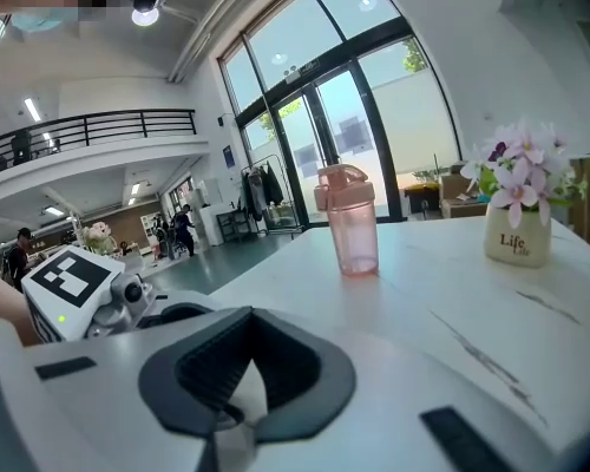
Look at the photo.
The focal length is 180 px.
Input: Quick one: the surface at (323,241) or the surface at (153,120), which is farther out from the camera?
Output: The surface at (153,120)
Input: Find the real distance, not the image one, between the surface at (207,227) and the surface at (103,163). (in meters)
Output: About 2.67 m
Input: From where the camera sits, does the surface at (377,138) lie nearer than the surface at (369,340)?
Output: No
Input: Work out whether the surface at (103,163) or the surface at (207,227) is the more distant one.
Output: The surface at (207,227)
